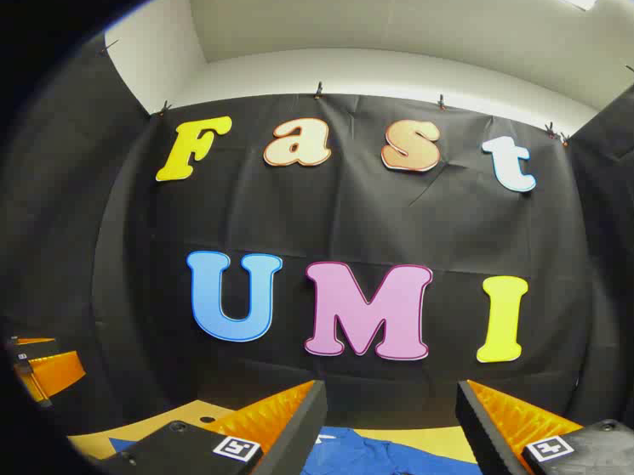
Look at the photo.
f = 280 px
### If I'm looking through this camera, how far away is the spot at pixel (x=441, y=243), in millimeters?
About 754 millimeters.

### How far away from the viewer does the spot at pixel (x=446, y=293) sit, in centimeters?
The spot at pixel (x=446, y=293) sits about 69.4 centimeters away.

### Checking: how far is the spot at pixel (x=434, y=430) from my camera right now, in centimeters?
Estimated at 59.0 centimeters.

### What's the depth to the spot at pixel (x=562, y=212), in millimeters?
It's about 742 millimeters away.

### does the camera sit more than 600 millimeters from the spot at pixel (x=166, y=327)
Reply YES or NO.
YES

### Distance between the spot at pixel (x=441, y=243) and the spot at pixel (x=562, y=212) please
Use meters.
Just about 0.587 meters.

